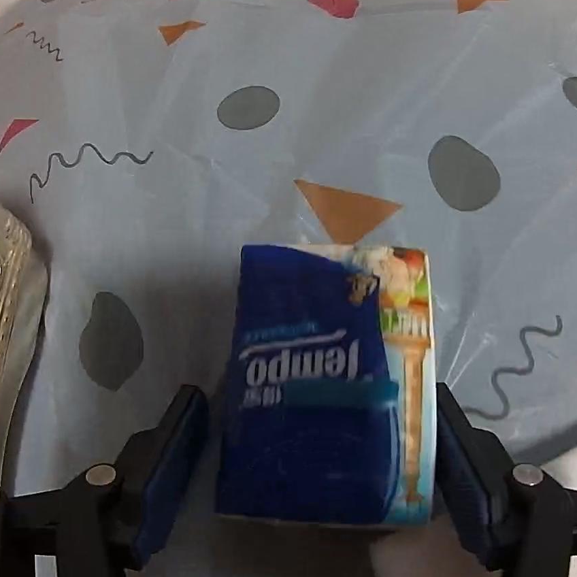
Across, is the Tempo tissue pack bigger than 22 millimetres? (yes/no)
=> Yes.
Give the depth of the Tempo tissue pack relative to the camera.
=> 94 millimetres.
